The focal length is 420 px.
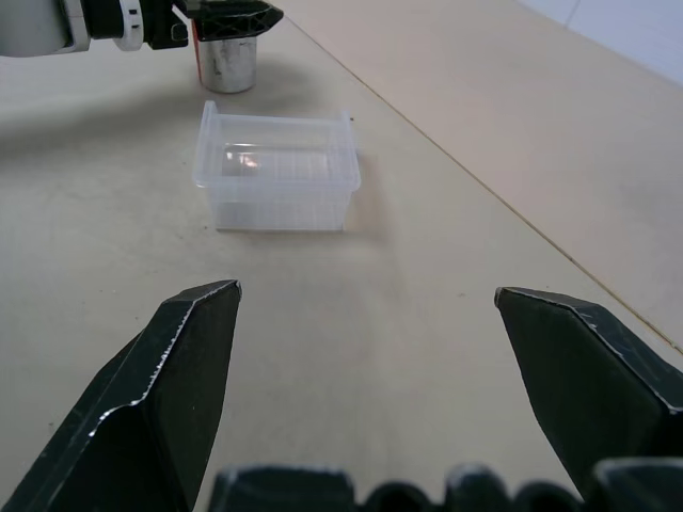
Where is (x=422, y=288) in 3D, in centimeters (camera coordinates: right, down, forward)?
(5.3, 2.1, 26.1)

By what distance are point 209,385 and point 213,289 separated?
19mm

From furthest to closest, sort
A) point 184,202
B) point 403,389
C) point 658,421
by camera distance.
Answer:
point 184,202
point 403,389
point 658,421

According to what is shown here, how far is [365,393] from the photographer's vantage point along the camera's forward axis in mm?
208

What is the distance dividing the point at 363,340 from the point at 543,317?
15.3 centimetres

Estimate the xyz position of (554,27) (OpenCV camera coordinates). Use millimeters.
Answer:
(324, -337, 622)

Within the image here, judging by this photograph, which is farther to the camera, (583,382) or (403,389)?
(403,389)

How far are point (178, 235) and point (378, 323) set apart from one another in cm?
13.7

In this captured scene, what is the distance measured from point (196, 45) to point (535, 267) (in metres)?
0.32

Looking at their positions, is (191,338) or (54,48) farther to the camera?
(54,48)

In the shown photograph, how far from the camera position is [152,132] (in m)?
0.33

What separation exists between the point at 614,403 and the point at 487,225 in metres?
0.26

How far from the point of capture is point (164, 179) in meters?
0.30

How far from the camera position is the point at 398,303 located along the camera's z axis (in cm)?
25.1

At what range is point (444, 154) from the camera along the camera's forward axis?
1.188 feet

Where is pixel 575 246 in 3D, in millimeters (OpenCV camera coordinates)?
(174, -5, 306)

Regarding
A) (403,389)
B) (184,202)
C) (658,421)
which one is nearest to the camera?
(658,421)

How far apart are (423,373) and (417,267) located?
7.8cm

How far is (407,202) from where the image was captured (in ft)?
1.03

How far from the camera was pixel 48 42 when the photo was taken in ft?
0.94

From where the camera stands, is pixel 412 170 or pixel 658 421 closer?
pixel 658 421

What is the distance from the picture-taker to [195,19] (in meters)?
0.32

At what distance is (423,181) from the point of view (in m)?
0.33
